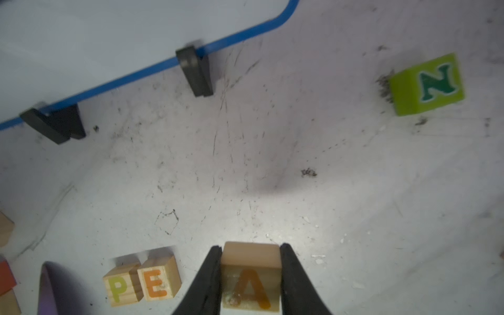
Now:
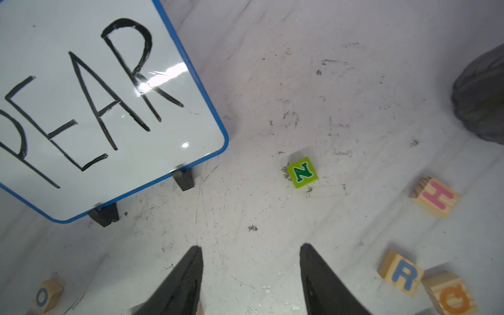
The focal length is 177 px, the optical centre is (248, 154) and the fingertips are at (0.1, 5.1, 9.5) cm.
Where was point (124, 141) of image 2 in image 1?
out of view
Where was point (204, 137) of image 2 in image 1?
out of view
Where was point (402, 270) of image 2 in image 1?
out of view
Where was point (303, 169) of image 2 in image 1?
[440, 77]
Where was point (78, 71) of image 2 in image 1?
out of view
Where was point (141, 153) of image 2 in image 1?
out of view
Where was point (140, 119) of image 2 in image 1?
out of view
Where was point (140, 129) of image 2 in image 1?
out of view
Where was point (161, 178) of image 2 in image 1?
[157, 66]
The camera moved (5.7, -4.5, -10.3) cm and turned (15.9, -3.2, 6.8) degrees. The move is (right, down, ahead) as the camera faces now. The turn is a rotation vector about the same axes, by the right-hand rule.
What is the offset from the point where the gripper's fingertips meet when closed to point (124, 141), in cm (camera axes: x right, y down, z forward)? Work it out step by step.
Match in image 1: out of view, so can't triangulate
Depth ≈ 23.1 cm
Right of the camera = (x - centre x) × depth / focal length = (124 - 248) × 23.1 / 177 = -16.2 cm
Down from the camera = (y - centre y) × depth / focal length = (141 - 154) × 23.1 / 177 = -1.7 cm
Offset = (right, down, depth) - fingertips = (-16.2, -1.7, 23.1) - (0.1, 5.1, 9.5) = (-16.3, -6.8, 13.6) cm
Would closing now pinch that exact spot? no
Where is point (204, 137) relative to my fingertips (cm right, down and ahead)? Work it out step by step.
Match in image 1: out of view, so can't triangulate
Depth ≈ 23.5 cm
Right of the camera ≈ -6.0 cm
Down from the camera ≈ -2.1 cm
Offset = (right, down, depth) - fingertips = (-6.0, -2.1, 23.5) - (0.1, 5.1, 9.5) = (-6.1, -7.2, 14.0) cm
Would closing now pinch that exact spot? no
